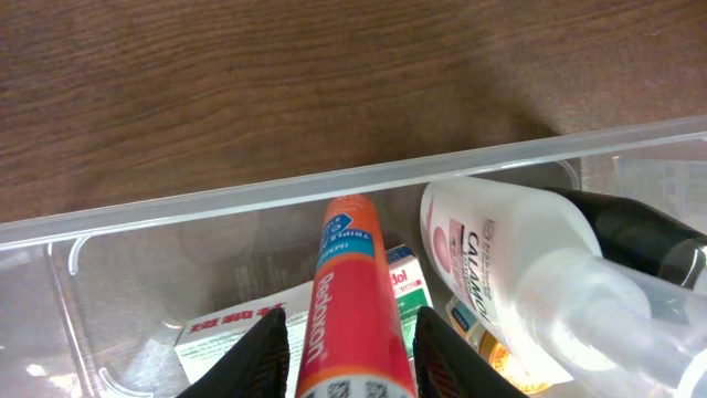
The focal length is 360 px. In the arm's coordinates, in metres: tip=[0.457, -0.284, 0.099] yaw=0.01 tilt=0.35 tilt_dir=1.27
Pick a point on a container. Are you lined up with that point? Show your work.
Container: pixel (116, 271)
Spot straight below the gripper: (351, 326)
Offset right in the picture ≈ -0.115 m
Offset up in the picture ≈ -0.017 m, after correcting for the viewing angle (in raw pixels, the point is above the landing spot)
Picture right, in the arm's axes = (cos(yaw), sin(yaw)) = (cos(0.01), sin(0.01)) = (1.000, 0.010)
Picture up, in the arm's axes = (-sin(yaw), cos(yaw)) = (-0.010, 1.000)
Move = offset right · picture right + offset up · picture up = -0.115 · (1.000, 0.010) + (-0.017) · (-0.010, 1.000) = (-0.115, -0.018) m
Target = tip + move = (0.457, -0.284) + (-0.115, -0.018) = (0.342, -0.302) m
Distance to move = √((-0.115)² + (-0.018)²) = 0.116 m
Lined up (within 0.02 m)? 0.116 ≥ 0.02, so no
